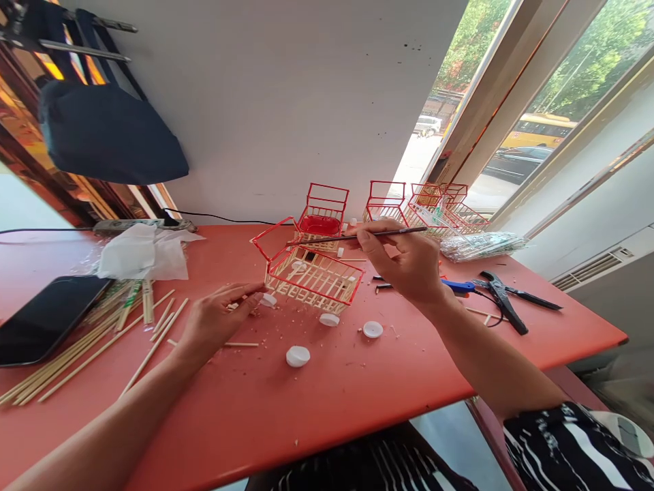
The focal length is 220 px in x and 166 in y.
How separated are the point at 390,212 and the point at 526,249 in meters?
0.421

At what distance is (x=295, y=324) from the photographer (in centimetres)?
36.3

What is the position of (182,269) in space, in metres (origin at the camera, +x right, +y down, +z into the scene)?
(-0.263, 0.059, 0.425)

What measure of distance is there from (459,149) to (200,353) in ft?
3.118

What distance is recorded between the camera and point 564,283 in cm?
52.1

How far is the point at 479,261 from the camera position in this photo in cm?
55.6

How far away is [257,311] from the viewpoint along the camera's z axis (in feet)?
1.245

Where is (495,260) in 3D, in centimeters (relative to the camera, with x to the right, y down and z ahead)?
(46.9, 5.6, 56.4)

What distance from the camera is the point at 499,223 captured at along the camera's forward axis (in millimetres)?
1138

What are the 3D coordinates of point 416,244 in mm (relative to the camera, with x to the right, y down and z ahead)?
(86, -2, 203)

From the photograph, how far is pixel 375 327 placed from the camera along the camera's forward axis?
357 mm

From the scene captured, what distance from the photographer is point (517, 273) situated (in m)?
0.525

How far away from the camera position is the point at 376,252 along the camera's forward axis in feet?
0.716

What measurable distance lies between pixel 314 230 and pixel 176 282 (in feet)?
1.032

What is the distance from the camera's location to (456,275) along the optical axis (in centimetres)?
50.2

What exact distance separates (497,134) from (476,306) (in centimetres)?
61.6

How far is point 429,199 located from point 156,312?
0.823 m

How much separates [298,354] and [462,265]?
18.72 inches
